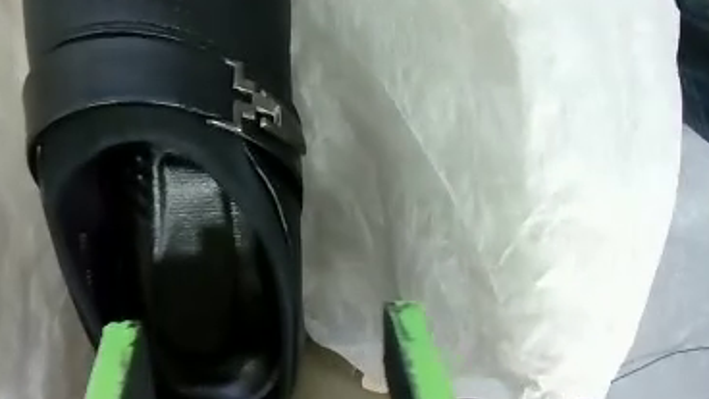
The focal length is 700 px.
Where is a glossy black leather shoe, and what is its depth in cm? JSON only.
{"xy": [166, 147], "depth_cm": 18.1}
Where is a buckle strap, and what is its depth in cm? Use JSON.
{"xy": [89, 72], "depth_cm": 18.4}
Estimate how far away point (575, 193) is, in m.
0.168
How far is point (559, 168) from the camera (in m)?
0.166
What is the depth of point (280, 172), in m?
0.203
